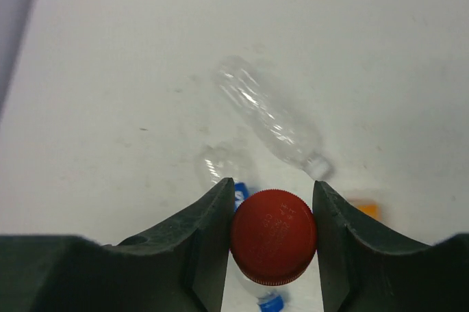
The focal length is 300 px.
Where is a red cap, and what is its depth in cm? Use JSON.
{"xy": [274, 235], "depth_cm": 12.1}
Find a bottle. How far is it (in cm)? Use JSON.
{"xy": [290, 137], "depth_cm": 43.8}
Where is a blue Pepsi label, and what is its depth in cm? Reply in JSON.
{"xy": [242, 187], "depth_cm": 40.4}
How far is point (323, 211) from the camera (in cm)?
11.5
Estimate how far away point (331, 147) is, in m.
0.42
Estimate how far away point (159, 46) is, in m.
0.55
